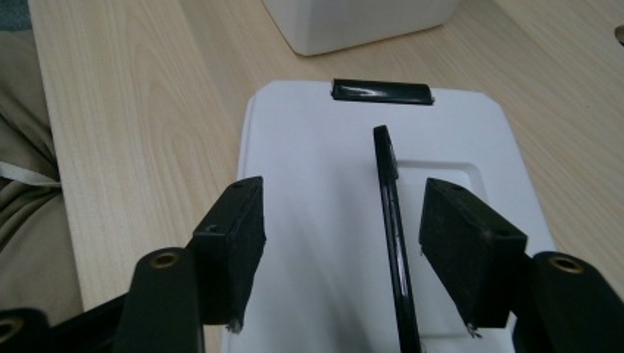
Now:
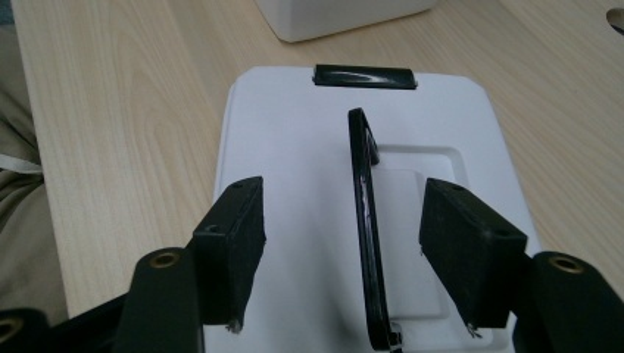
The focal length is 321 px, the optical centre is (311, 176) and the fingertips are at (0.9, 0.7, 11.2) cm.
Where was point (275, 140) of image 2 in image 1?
[295, 154]
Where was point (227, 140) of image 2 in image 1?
[247, 154]
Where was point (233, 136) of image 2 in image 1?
[253, 149]
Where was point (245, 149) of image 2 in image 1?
[264, 163]
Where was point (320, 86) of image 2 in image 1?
[338, 100]
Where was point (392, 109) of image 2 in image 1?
[411, 124]
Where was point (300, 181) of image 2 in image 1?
[321, 194]
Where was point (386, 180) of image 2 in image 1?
[407, 194]
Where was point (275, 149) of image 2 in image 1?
[295, 162]
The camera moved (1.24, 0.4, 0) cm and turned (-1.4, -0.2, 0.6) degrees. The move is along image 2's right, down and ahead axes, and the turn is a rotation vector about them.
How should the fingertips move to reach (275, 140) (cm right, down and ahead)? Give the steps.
Match in image 1: (295, 154)
Lens distortion: small
With the camera's turn undone = (295, 154) rotated by (1.4, 0.2, -0.6) degrees = (296, 146)
Disparity in x = 296 − 275 = 21 px
Pixels from centre = 296 − 311 = -15 px
Depth = (focal length × move right − pixels from centre × move ahead) / disparity = (321 × 1.24 − (-15) × 0) / 21 = (398.04 − 0) / 21 = 398.04 / 21 = 19.0 cm
Right of the camera = (x − centre x) × depth / focal length = (275 − 311) × 19.0 / 321 = -2.1 cm
Down from the camera = (y − centre y) × depth / focal length = (140 − 176) × 19.0 / 321 = -2.1 cm
From the fingertips = (right, down, depth) − fingertips = (-2.1, -2.1, 19.0) − (0.9, 0.7, 11.2) = (-3.0, -2.8, 7.8) cm
Between the fingers? no
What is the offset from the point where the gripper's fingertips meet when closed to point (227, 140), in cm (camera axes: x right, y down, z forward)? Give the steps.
Match in image 1: (247, 154)
Lens distortion: small
With the camera's turn undone = (247, 154) rotated by (1.4, 0.2, -0.6) degrees = (248, 147)
Disparity in x = 248 − 227 = 21 px
Pixels from centre = 248 − 311 = -63 px
Depth = (focal length × move right − pixels from centre × move ahead) / disparity = (321 × 1.24 − (-63) × 0) / 21 = (398.04 − 0) / 21 = 398.04 / 21 = 19.0 cm
Right of the camera = (x − centre x) × depth / focal length = (227 − 311) × 19.0 / 321 = -5.0 cm
Down from the camera = (y − centre y) × depth / focal length = (140 − 176) × 19.0 / 321 = -2.1 cm
From the fingertips = (right, down, depth) − fingertips = (-5.0, -2.1, 19.0) − (0.9, 0.7, 11.2) = (-5.9, -2.8, 7.8) cm
Between the fingers? no
